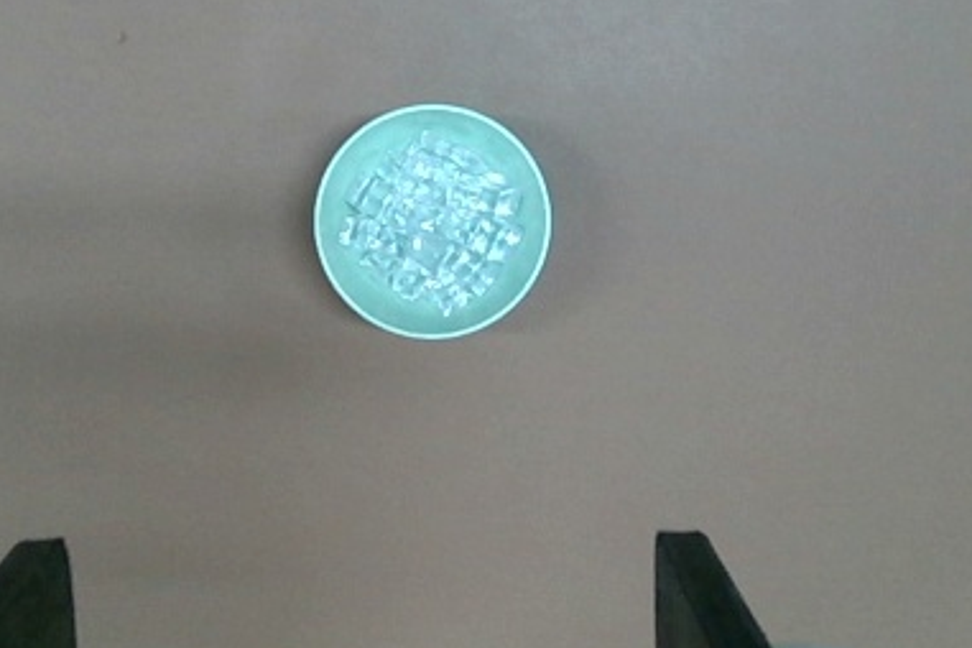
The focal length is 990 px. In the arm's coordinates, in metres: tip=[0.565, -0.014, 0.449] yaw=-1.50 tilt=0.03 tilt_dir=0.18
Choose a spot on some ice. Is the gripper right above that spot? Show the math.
Ice: pixel (437, 213)
Spot straight below the gripper: (407, 229)
Gap right in the image ≈ 0.019 m
Gap up in the image ≈ 0.010 m
Image right, in the arm's axes = (cos(yaw), sin(yaw)) = (cos(-1.50), sin(-1.50)) = (0.071, -0.997)
Image up, in the arm's axes = (-sin(yaw), cos(yaw)) = (0.997, 0.071)
Move = gap right × image right + gap up × image up = 0.019 × (0.071, -0.997) + 0.010 × (0.997, 0.071) = (0.011, -0.018) m
Target = tip + move = (0.565, -0.014) + (0.011, -0.018) = (0.576, -0.032) m
Length of the move = √(0.011² + (-0.018)²) = 0.021 m
Lined up (within 0.02 m)? 0.021 ≥ 0.02, so no
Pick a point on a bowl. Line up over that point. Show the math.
Bowl: pixel (345, 246)
Spot straight below the gripper: (407, 229)
Gap right in the image ≈ -0.037 m
Gap up in the image ≈ -0.008 m
Image right, in the arm's axes = (cos(yaw), sin(yaw)) = (cos(-1.50), sin(-1.50)) = (0.071, -0.997)
Image up, in the arm's axes = (-sin(yaw), cos(yaw)) = (0.997, 0.071)
Move = gap right × image right + gap up × image up = -0.037 × (0.071, -0.997) + (-0.008) × (0.997, 0.071) = (-0.011, 0.036) m
Target = tip + move = (0.565, -0.014) + (-0.011, 0.036) = (0.554, 0.022) m
Length of the move = √((-0.011)² + 0.036²) = 0.038 m
Lined up already (within 0.02 m)? 0.038 ≥ 0.02, so no
